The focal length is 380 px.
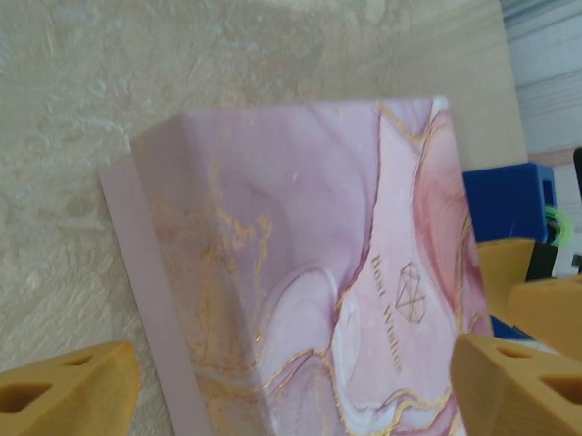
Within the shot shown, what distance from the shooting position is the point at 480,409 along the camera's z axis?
82 mm

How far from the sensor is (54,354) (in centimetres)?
12.3

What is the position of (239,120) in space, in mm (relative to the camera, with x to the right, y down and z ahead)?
(-13, -25, 96)

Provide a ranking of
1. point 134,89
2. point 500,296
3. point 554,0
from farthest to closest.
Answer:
point 554,0 > point 500,296 > point 134,89

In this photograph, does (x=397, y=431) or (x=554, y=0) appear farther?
(x=554, y=0)

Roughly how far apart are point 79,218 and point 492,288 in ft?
0.778

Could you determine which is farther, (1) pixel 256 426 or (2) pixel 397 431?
(2) pixel 397 431

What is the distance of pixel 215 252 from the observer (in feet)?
0.302

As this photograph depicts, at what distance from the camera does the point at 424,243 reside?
16.0 cm

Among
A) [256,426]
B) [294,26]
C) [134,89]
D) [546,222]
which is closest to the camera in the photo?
[256,426]

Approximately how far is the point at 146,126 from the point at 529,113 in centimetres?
62.9

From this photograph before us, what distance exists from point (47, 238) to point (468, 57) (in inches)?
17.13

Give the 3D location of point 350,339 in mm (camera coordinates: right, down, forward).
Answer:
(19, 38, 121)

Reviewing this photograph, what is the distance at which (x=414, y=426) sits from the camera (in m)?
0.140

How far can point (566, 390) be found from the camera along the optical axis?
0.072m

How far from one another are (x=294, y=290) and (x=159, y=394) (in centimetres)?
8.2

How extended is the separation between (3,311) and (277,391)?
0.088 meters

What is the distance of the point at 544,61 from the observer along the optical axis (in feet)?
1.847

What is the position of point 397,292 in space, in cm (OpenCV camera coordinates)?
(3.9, 2.7, 14.1)

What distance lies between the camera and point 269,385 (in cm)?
9.7

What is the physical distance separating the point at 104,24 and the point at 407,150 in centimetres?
12.8

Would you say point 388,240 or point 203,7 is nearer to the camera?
point 388,240

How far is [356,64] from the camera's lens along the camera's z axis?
0.259 m
